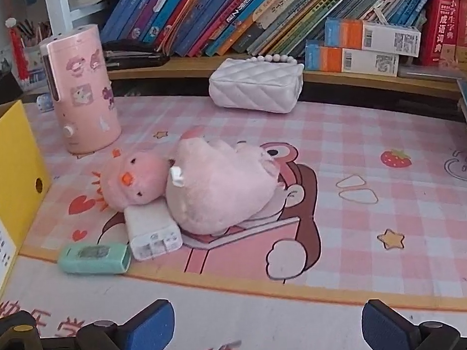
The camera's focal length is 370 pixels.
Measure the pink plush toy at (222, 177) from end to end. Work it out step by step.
Real span ≈ 7.5 cm
Opposite edges: (213, 233), (228, 145)
Apparent span = √((228 - 213)² + (233 - 145)²) = 89 px
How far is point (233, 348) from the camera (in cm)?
24.0
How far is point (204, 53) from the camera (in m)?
0.61
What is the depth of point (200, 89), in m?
0.59
